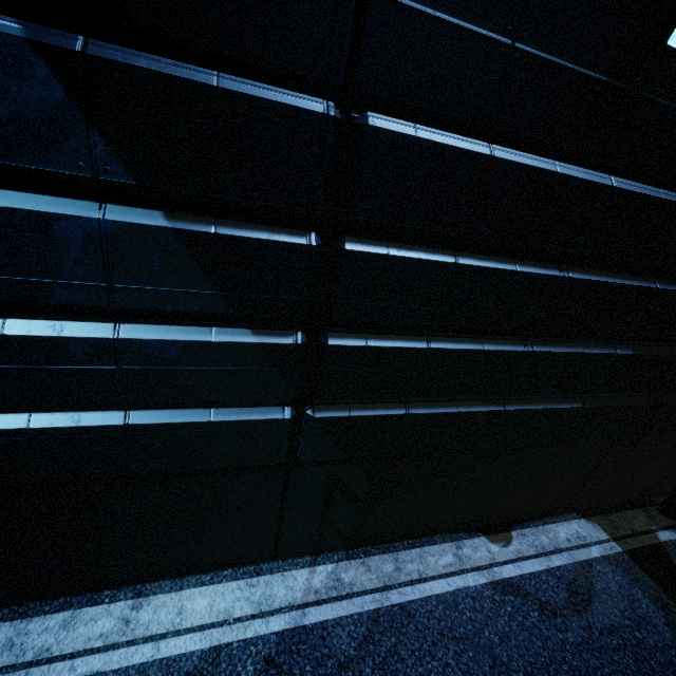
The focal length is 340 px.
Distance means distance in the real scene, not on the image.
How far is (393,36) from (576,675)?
7676 millimetres

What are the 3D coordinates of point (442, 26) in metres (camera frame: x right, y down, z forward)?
(0.79, -2.37, 2.57)

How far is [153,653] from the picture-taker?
405 centimetres

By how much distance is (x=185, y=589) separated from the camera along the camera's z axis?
15.4ft

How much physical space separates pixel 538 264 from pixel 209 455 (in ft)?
13.5

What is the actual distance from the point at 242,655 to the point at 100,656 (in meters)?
1.62

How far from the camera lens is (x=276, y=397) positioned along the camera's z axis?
3506mm

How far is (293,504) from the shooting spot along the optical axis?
15.4 ft

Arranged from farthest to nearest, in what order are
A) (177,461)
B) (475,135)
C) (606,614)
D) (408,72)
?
(606,614)
(177,461)
(475,135)
(408,72)

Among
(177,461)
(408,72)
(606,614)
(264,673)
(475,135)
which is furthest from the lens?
(606,614)

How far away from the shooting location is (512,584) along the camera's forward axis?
218 inches

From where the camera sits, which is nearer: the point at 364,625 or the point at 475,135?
the point at 475,135

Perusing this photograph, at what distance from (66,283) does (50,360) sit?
705mm

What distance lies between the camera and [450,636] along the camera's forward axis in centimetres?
474

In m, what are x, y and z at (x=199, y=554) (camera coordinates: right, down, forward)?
(-1.91, 2.97, 4.65)

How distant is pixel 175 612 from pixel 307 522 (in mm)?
1982

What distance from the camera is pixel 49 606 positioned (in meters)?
4.27

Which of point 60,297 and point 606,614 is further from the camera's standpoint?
point 606,614

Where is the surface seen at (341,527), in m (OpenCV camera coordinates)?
(0.06, 2.93, 5.23)

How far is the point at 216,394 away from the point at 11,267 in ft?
5.85

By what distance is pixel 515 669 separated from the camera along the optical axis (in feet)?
14.9

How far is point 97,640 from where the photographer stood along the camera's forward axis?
4062 mm
